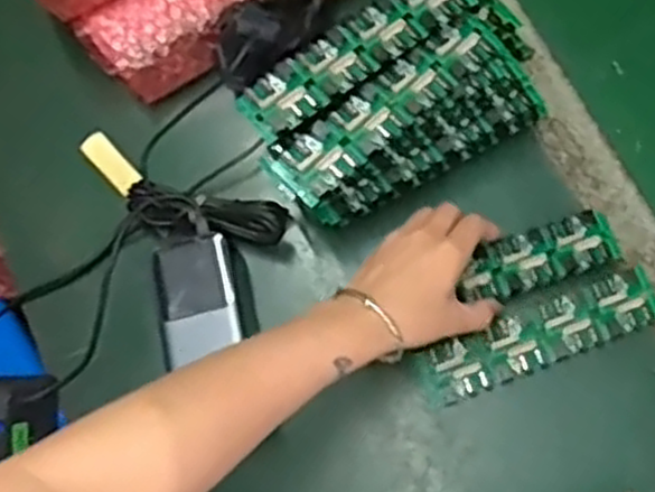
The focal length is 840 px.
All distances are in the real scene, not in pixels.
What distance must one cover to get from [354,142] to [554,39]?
21.7 cm

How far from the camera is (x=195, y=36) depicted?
2.194 ft

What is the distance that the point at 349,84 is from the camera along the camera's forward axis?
59.5 cm

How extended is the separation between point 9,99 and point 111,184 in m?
0.094

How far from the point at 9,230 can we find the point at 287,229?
7.81 inches

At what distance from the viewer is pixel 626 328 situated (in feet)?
1.924

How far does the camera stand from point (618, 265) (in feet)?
1.959

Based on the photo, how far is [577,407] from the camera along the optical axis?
58.1 centimetres

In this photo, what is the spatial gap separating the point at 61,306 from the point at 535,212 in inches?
13.94

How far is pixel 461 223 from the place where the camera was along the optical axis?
1.901 ft

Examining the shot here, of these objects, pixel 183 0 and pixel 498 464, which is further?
pixel 183 0

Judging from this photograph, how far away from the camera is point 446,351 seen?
60.3cm

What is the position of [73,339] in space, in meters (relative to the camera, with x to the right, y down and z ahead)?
(-0.175, 0.066, 0.658)

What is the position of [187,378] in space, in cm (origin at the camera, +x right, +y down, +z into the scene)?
(-6.8, 6.8, 45.9)

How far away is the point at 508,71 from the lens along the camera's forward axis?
0.604m

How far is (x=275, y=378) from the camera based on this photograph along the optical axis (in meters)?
0.469

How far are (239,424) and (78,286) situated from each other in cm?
25.7

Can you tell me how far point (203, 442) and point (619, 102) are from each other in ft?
1.395

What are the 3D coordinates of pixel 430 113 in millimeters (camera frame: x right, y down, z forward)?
(74, -94, 595)

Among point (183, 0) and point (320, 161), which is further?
point (183, 0)
